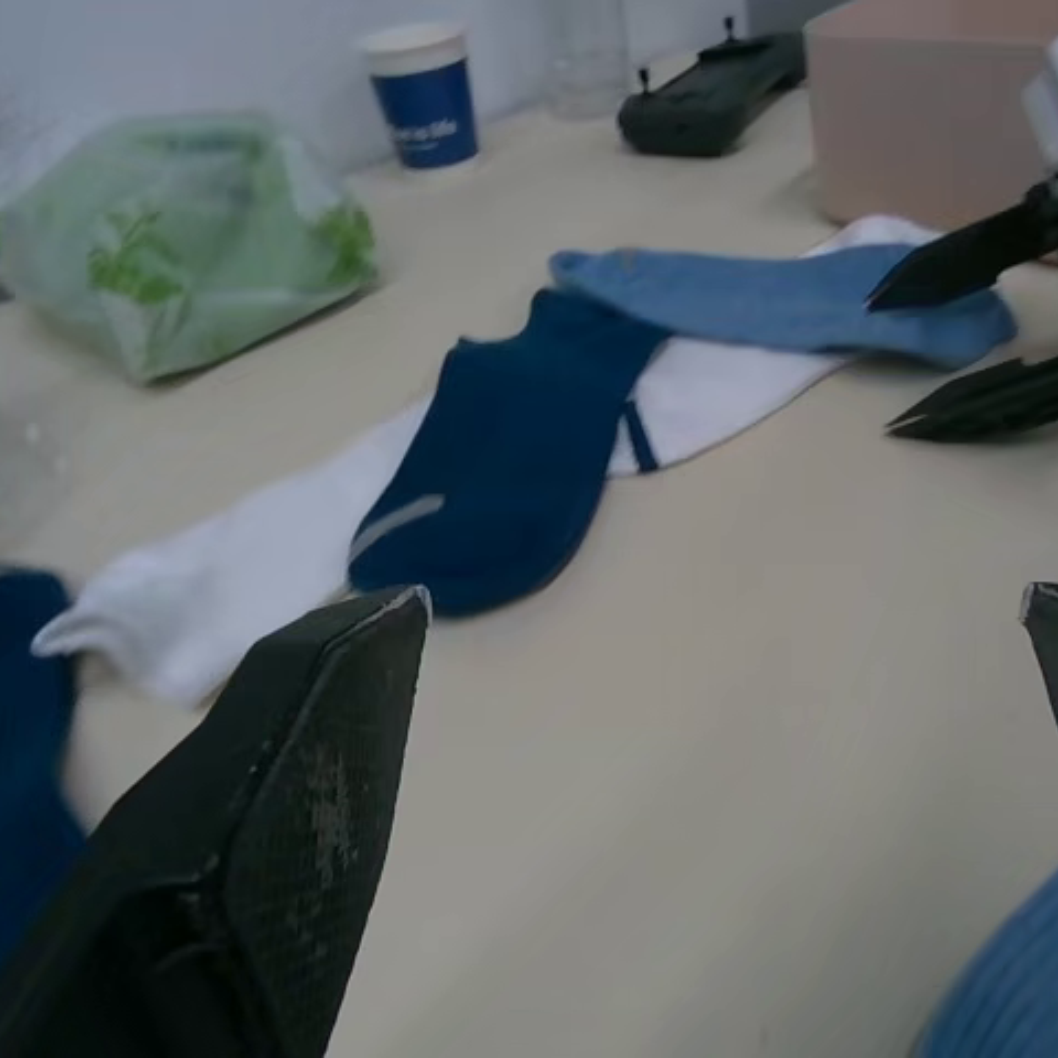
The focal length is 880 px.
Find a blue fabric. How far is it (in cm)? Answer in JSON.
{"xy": [805, 303], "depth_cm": 39.0}
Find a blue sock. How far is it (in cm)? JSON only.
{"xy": [490, 501], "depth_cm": 30.4}
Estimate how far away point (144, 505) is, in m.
0.35
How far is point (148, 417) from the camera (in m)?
0.41
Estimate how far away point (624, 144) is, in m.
0.65
